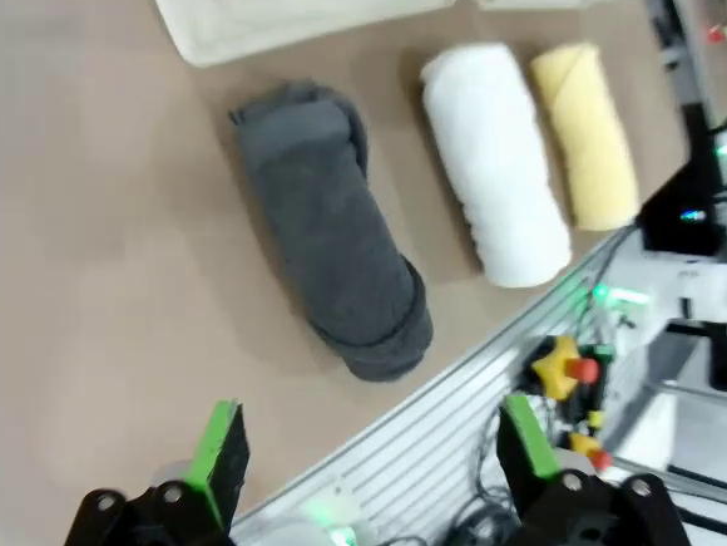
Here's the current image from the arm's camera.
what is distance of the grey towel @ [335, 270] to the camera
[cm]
27.2cm

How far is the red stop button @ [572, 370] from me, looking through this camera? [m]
0.653m

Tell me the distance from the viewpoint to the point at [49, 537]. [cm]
22.9cm

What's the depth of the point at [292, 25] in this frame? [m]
0.282m

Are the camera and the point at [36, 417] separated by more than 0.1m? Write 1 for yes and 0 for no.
1

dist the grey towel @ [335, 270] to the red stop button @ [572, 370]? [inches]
21.1in

